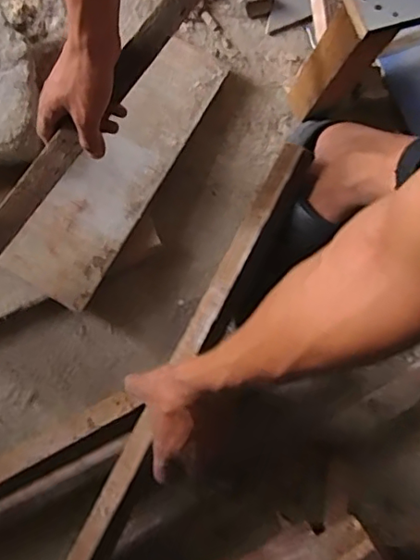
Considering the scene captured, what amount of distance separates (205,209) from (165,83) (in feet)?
0.536

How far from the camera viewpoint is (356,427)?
668mm

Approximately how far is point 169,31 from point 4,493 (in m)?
0.510

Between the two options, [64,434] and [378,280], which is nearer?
[378,280]

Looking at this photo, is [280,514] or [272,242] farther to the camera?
[280,514]

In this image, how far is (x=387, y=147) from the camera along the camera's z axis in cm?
52.6

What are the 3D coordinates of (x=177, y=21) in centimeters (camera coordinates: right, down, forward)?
(-3.1, -25.1, 49.7)

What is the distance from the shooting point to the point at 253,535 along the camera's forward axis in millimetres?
655

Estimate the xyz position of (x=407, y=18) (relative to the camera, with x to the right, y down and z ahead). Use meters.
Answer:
(0.164, -0.223, 0.460)

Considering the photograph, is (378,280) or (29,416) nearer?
(378,280)

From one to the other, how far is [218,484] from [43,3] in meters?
0.638

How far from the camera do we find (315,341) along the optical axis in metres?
0.350

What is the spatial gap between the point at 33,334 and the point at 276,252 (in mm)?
295

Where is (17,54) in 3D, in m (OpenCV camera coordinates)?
(-0.226, -0.266, 0.582)

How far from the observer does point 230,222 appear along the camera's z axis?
67.3 centimetres

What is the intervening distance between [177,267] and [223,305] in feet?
0.370

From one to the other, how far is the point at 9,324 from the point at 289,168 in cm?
36.1

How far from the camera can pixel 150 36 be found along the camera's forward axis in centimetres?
49.4

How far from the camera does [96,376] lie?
64.6cm

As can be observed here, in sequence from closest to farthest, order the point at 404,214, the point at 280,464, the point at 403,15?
1. the point at 404,214
2. the point at 403,15
3. the point at 280,464

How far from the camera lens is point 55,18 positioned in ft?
2.131

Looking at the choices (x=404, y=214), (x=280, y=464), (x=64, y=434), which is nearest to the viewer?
(x=404, y=214)

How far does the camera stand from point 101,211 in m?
0.621
